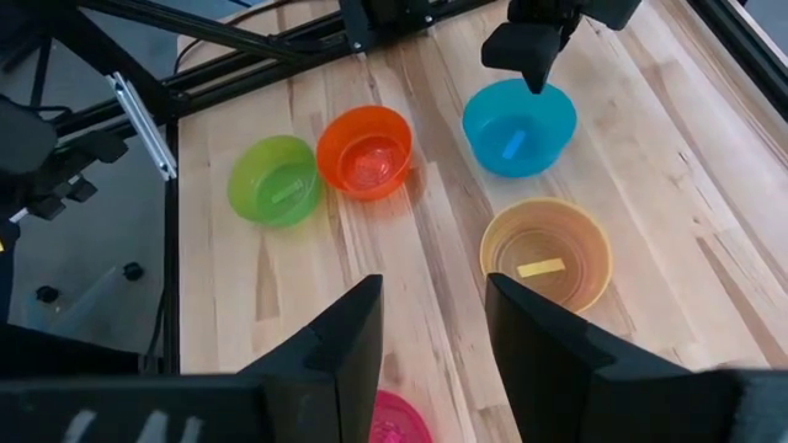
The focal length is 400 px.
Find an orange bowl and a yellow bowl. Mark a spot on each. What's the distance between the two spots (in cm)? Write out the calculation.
Orange bowl: at (365, 145), depth ≈ 52.1 cm
Yellow bowl: at (546, 245), depth ≈ 42.1 cm
Offset across the image ≈ 23.6 cm
Depth offset = 52.1 - 42.1 = 10.0 cm
Distance = √(offset across the image² + depth offset²) = √(23.6² + 10.0²) = 25.6 cm
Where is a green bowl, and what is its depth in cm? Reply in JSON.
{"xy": [275, 186], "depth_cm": 52.9}
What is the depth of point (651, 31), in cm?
49.1
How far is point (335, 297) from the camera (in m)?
0.456
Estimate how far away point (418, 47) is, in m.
0.564
